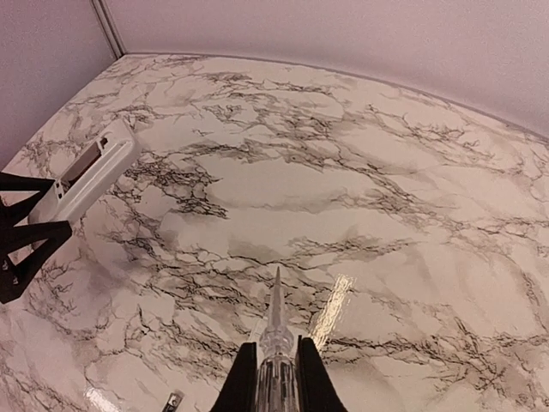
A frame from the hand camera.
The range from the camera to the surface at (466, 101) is 39.0 cm.
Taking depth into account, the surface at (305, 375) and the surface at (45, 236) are 20.7 cm apart.
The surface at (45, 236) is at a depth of 17.7 cm.
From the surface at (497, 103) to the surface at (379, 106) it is 21.9 cm.
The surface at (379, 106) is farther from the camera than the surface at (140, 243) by 8.6 cm.
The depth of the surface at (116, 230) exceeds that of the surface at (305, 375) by 25.7 cm.
